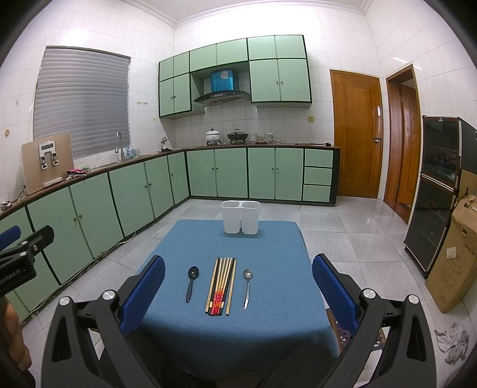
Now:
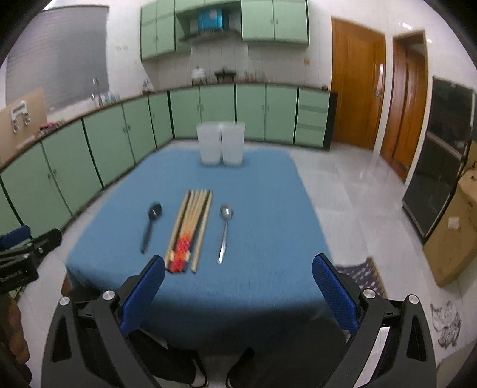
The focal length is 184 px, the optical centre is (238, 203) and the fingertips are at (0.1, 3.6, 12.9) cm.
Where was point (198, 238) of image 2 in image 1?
[229, 292]
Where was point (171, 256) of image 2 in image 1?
[211, 305]
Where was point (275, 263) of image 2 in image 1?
[283, 308]
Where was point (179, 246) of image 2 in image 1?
[216, 298]
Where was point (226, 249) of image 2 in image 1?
[249, 300]
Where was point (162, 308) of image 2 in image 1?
[204, 340]
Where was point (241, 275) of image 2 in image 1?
[259, 316]
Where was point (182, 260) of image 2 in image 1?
[219, 307]
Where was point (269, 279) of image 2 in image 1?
[279, 318]
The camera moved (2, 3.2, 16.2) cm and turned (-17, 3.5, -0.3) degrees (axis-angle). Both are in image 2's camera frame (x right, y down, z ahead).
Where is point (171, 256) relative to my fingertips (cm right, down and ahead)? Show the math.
Match in image 1: (211, 305)
Lens distortion: significant, but it mostly cancels in the depth
Corrected for the turn = (211, 305) rotated by (17, -3.5, 0.3) degrees = (202, 243)
Shift in x = 202 - 171 = 31 px
Pixels from centre = 202 - 238 = -36 px
Depth = (focal length · move right - pixels from centre · move ahead) / shift = (184 · 2 - (-36) · 16.2) / 31 = (368 - (-583.2)) / 31 = 951.2 / 31 = 30.7 cm
Right of the camera ≈ -12.1 cm
Down from the camera ≈ 9.6 cm
From the fingertips = (right, down, depth) - fingertips = (-12.1, 9.6, 30.7) - (0.1, 3.6, 12.9) = (-12.2, 6.0, 17.8) cm
Between the fingers? no
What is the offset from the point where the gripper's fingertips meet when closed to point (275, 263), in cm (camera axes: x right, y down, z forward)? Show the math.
Match in image 1: (283, 308)
Lens distortion: too large to triangulate
Estimated depth ≈ 30.1 cm
Right of the camera ≈ 6.3 cm
Down from the camera ≈ 10.4 cm
From the fingertips = (right, down, depth) - fingertips = (6.3, 10.4, 30.1) - (0.1, 3.6, 12.9) = (6.2, 6.8, 17.2) cm
Between the fingers? no
